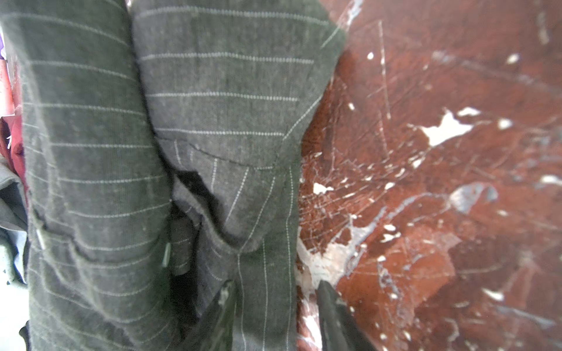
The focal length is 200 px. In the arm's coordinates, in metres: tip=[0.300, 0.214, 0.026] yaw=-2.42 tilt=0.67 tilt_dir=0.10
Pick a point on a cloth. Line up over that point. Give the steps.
Cloth: pixel (237, 62)
Where the gripper would land: (271, 289)
Offset right in the image ≈ 0.001 m
Offset up in the image ≈ 0.088 m
Image right, in the arm's axes = (cos(yaw), sin(yaw)) = (cos(-2.42), sin(-2.42)) = (-0.751, -0.661)
Image up, in the arm's axes = (-sin(yaw), cos(yaw)) = (0.661, -0.751)
Move = offset right × image right + offset up × image up = 0.001 × (-0.751, -0.661) + 0.088 × (0.661, -0.751) = (0.057, -0.067) m
Goal = tip + move = (0.300, 0.214) + (0.057, -0.067) = (0.357, 0.147) m
Distance to move = √(0.057² + (-0.067)²) = 0.088 m
Lined up before the move (within 0.02 m)? 0.088 ≥ 0.02, so no
